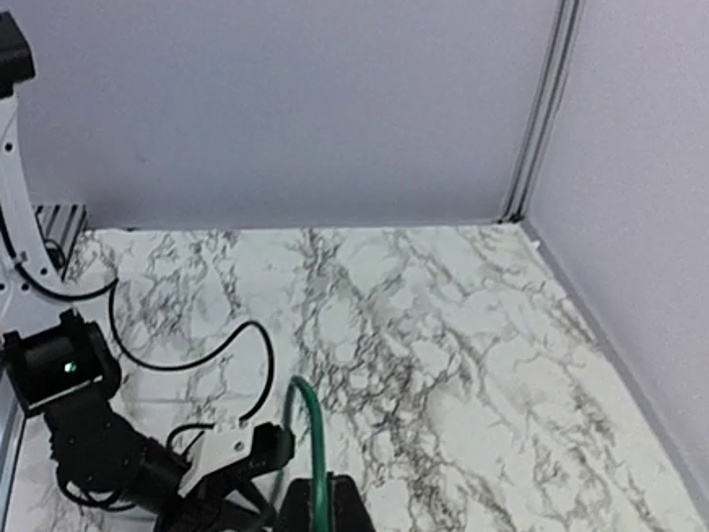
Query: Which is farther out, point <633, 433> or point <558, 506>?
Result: Point <633, 433>, by depth.
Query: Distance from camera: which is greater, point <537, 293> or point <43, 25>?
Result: Point <537, 293>, it's more distant.
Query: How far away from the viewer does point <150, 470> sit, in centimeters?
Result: Around 38.6 centimetres.
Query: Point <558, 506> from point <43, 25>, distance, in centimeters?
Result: Roughly 85.8 centimetres in a straight line.
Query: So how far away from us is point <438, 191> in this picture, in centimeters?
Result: Somewhere near 93.8 centimetres.
